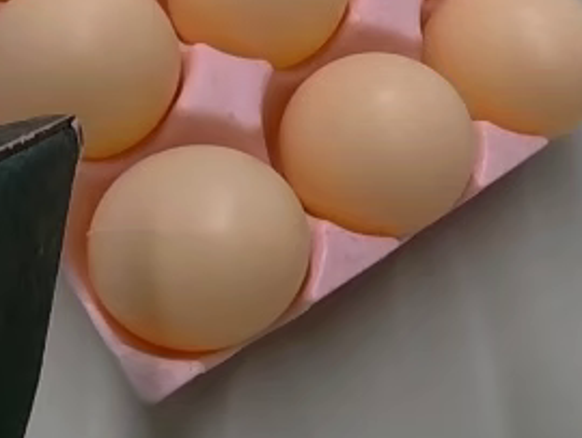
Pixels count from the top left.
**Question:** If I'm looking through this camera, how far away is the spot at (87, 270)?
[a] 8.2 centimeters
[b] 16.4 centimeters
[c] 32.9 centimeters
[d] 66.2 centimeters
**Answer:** [b]

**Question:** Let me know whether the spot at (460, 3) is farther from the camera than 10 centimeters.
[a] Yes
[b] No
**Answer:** [a]

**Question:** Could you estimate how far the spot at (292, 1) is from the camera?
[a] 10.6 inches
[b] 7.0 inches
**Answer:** [b]

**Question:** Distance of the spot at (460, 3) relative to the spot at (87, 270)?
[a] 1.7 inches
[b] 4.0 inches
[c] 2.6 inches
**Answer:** [b]

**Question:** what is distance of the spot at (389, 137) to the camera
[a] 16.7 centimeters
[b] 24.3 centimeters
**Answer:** [a]

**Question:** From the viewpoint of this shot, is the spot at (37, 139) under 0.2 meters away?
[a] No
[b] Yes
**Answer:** [b]

